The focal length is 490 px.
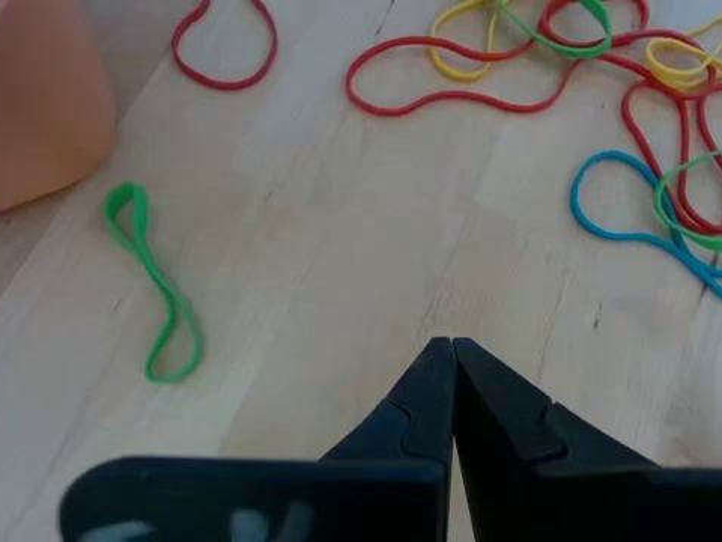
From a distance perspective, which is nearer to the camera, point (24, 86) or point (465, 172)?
point (24, 86)

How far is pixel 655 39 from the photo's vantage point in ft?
0.69

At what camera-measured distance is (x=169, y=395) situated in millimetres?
169

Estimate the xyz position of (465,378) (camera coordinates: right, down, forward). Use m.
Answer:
(0.018, 0.019, 0.084)

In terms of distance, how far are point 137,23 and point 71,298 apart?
4.70 inches

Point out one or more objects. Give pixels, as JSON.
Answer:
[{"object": "lone green band", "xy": [167, 288]}]

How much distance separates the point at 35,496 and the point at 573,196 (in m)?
0.22

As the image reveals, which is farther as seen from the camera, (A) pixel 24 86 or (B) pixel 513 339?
(B) pixel 513 339

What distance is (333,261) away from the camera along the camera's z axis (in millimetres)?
183

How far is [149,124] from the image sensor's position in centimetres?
19.8

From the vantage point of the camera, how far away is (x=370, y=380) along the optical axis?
171mm

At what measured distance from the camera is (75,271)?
18.1 cm

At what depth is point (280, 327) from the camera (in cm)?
17.6

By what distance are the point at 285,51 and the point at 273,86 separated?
1.8cm

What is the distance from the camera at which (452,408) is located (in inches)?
2.85

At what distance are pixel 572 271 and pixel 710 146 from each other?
0.09 m

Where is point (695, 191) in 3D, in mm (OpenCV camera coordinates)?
(138, -33, 192)
